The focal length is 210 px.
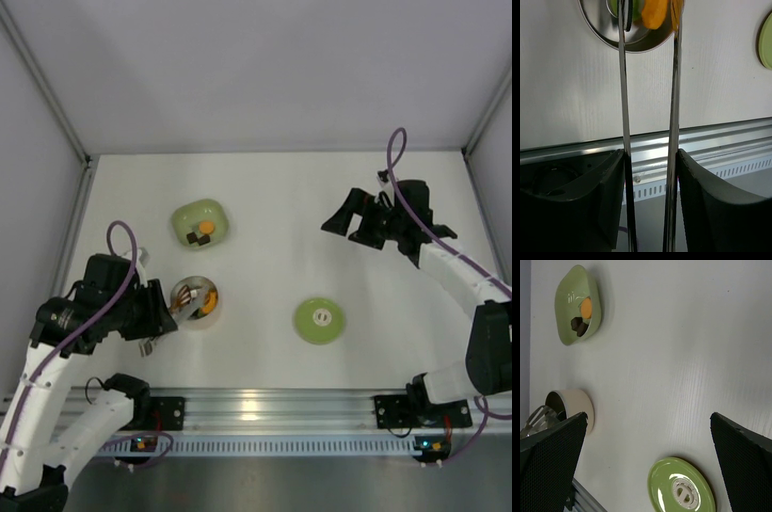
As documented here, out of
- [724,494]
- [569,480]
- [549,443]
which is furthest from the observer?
[724,494]

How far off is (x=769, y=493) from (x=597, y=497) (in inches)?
18.91

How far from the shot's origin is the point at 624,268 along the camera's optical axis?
1.183 feet

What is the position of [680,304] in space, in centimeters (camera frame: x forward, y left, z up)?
(28.7, -4.9, 11.4)

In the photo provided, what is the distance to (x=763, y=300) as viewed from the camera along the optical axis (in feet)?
0.707

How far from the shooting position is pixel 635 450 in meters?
0.369

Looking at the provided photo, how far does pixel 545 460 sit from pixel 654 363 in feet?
0.814

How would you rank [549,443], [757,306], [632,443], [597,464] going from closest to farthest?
[549,443] → [757,306] → [632,443] → [597,464]

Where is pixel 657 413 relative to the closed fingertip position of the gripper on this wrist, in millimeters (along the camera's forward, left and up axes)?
(179, -17, -23)

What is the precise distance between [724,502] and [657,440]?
12.7cm

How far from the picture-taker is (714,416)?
13.8cm

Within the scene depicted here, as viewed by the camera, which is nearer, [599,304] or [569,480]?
[569,480]

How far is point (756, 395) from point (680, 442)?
0.418 feet

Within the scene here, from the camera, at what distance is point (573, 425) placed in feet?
0.422

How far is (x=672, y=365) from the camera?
11.94 inches

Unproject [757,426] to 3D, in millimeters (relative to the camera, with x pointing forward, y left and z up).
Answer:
(227, -126, -45)

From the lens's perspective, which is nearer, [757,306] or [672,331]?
[757,306]

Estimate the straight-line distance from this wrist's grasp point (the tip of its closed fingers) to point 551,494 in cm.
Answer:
7.4

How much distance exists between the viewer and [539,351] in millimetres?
642

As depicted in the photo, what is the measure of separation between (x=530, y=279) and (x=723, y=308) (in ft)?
2.163

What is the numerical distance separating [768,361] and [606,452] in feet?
1.133

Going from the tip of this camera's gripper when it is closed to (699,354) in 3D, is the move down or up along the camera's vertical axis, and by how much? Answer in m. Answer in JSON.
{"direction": "up", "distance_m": 0.063}

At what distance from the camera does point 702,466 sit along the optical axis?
0.911 feet

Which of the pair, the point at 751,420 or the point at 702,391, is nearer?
the point at 751,420

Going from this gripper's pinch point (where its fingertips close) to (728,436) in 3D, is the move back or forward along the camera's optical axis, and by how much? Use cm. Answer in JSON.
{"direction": "back", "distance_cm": 3.9}

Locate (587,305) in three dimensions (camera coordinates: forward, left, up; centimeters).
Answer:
(42.8, 12.1, 16.8)

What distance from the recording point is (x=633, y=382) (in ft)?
1.190
